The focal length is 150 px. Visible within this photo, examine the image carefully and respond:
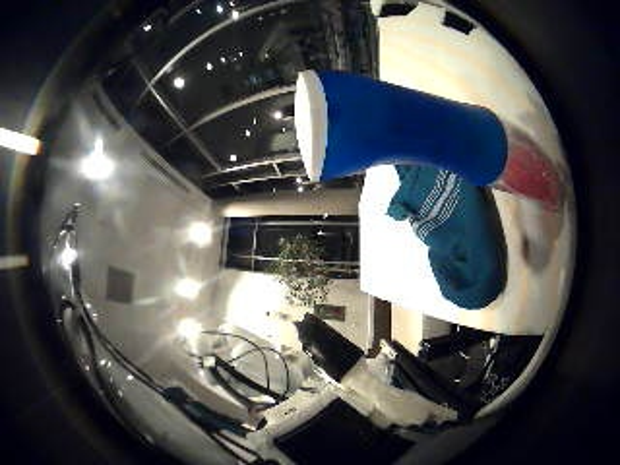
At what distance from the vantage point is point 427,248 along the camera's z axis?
1.034ft

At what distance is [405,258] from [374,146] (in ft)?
1.662

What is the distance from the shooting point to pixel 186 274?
2350 mm

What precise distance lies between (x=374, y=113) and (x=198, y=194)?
4085mm

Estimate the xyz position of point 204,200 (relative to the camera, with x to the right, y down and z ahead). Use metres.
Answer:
(-2.678, -0.723, 3.161)

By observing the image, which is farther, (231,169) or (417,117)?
(231,169)

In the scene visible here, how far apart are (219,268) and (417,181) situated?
398.7 centimetres

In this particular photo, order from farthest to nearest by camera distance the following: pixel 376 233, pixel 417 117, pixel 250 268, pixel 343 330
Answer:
pixel 250 268 → pixel 343 330 → pixel 376 233 → pixel 417 117

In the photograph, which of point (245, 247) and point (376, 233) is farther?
point (245, 247)

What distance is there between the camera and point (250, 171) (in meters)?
3.132

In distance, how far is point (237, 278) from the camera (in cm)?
294.4

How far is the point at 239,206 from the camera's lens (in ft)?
10.034

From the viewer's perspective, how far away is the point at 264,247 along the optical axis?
3.392 metres

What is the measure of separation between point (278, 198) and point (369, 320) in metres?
2.909

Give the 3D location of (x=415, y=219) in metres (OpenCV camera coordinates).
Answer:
(0.228, -0.020, 0.279)

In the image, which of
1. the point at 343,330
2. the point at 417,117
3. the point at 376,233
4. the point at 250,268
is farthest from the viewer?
the point at 250,268

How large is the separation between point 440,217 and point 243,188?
3.935m

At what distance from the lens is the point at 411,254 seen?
398mm

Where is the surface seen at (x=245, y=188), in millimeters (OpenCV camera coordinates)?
(-1670, -1025, 3478)

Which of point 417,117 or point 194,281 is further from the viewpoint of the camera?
point 194,281

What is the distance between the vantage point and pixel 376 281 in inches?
30.36

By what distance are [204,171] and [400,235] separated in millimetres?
4147

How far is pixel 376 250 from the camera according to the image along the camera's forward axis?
80.7cm
